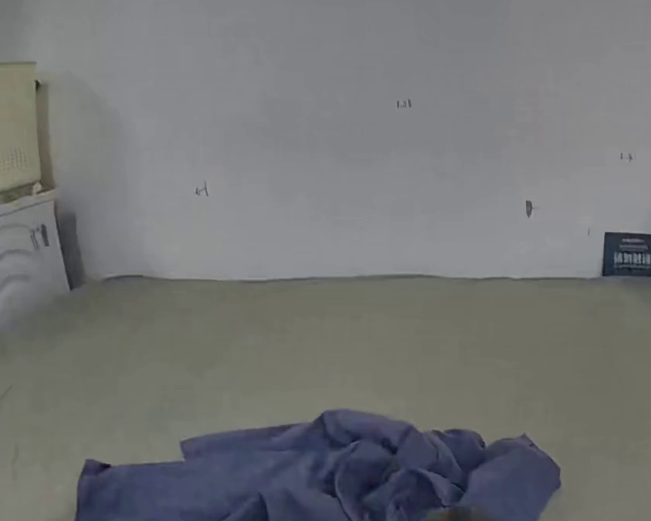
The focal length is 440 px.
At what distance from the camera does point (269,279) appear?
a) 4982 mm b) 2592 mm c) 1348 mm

c)

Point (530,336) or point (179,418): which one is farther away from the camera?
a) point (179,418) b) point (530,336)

b)

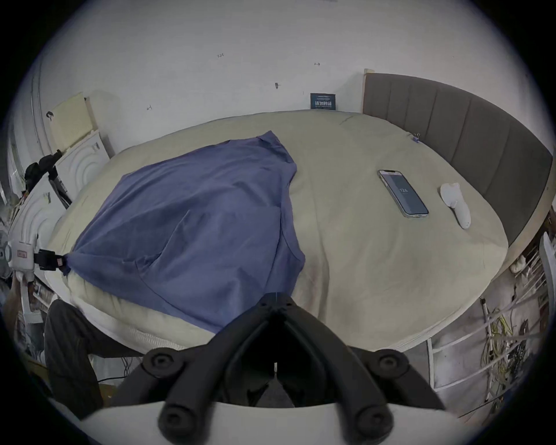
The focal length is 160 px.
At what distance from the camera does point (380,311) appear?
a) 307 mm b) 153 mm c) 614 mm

b)

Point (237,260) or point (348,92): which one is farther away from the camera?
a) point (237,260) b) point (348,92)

b)

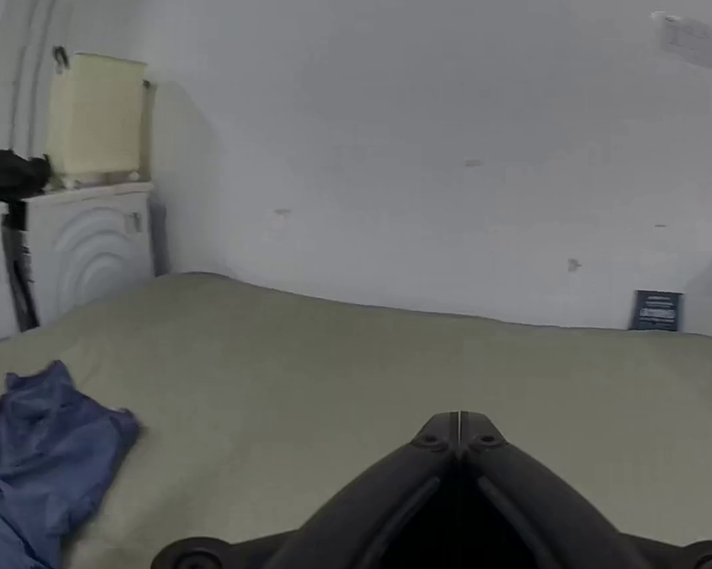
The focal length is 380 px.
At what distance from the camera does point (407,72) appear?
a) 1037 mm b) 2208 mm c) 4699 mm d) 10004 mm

a)

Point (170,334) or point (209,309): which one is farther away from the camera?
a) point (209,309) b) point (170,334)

a)

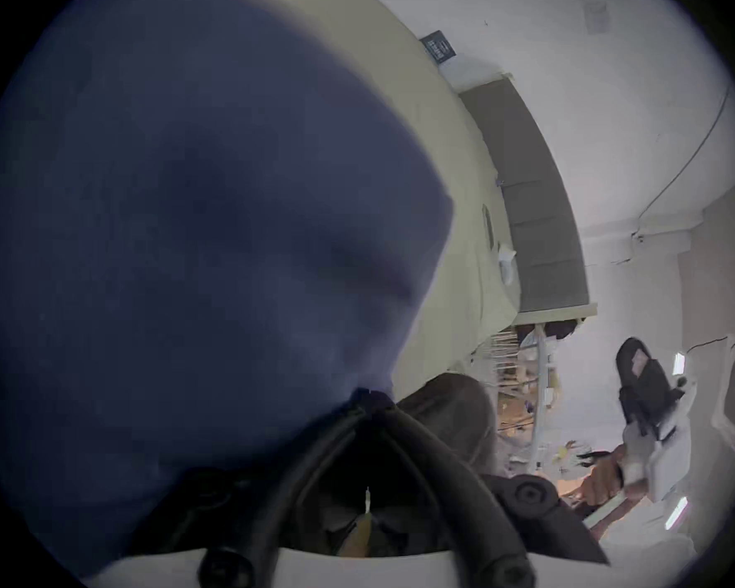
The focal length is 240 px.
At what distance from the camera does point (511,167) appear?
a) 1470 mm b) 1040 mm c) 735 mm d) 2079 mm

c)

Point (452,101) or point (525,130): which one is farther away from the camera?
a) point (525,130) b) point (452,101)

a)

